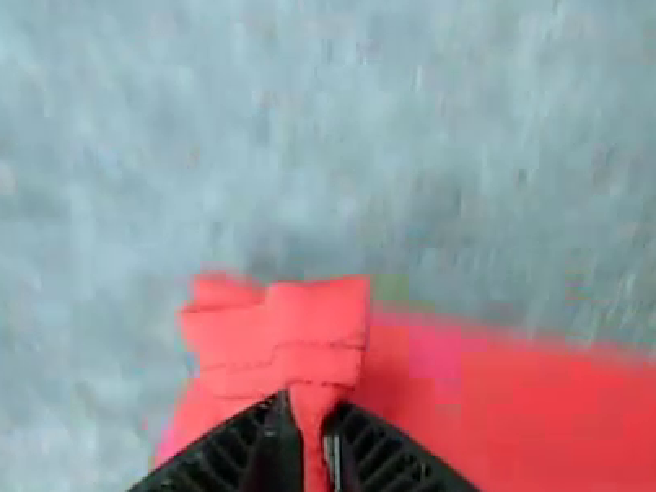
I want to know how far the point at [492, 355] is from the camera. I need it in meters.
Roughly 0.169 m
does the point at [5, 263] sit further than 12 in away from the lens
No
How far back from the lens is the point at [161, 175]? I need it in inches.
Roughly 7.3 in
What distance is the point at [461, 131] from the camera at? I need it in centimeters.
Roughly 18.8 cm
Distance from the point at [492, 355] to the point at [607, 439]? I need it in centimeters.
Roughly 3.1 cm
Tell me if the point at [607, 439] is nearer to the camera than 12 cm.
No
